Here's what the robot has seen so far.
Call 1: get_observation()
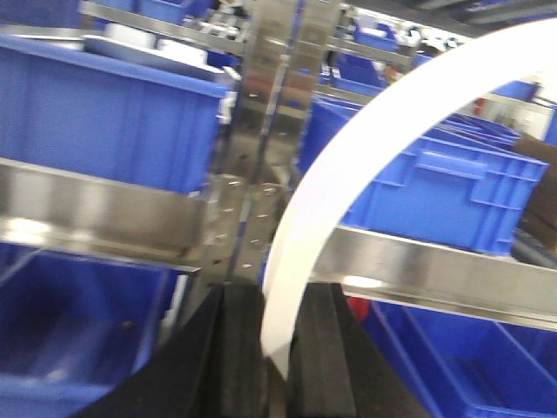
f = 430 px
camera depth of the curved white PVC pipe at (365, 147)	88 millimeters
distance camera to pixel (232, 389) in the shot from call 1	82 millimeters
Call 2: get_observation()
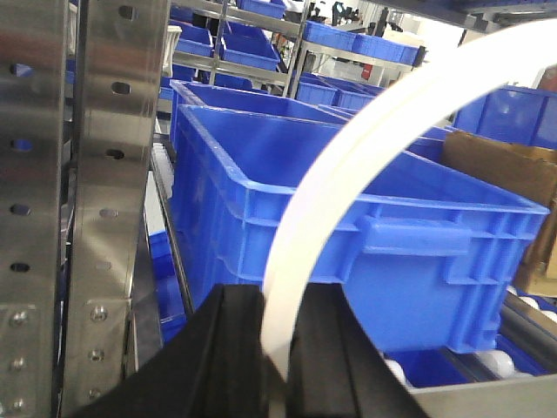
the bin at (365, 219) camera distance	349 millimeters
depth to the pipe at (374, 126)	92 millimeters
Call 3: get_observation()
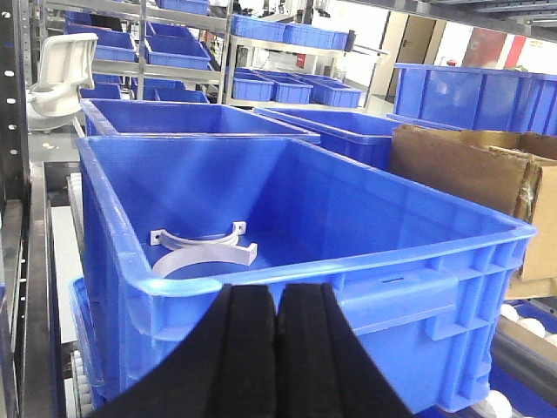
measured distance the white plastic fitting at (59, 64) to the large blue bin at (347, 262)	2227 millimeters
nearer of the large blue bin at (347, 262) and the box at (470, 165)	the large blue bin
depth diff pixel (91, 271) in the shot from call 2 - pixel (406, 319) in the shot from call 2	-67 millimeters
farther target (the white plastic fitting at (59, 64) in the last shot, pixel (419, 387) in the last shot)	the white plastic fitting at (59, 64) in the last shot
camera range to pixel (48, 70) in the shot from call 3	2063 millimeters
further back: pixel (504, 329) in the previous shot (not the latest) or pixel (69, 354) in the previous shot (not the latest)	pixel (504, 329) in the previous shot (not the latest)
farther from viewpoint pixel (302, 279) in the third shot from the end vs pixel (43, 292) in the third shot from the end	pixel (43, 292) in the third shot from the end
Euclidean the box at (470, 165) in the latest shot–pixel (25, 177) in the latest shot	716 millimeters
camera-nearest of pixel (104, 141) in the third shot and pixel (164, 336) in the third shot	pixel (164, 336) in the third shot
